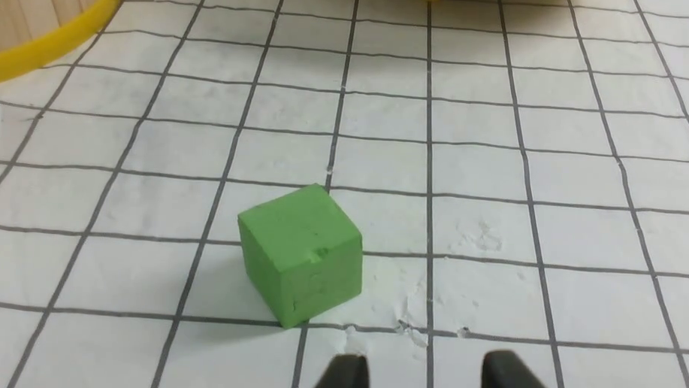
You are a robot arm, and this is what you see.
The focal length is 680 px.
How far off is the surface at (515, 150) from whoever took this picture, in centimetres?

34.2

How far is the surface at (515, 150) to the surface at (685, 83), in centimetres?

12.9

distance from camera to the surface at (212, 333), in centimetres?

25.8

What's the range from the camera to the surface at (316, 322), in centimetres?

26.2

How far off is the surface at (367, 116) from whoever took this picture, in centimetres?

36.3

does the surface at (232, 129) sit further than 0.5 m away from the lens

No.

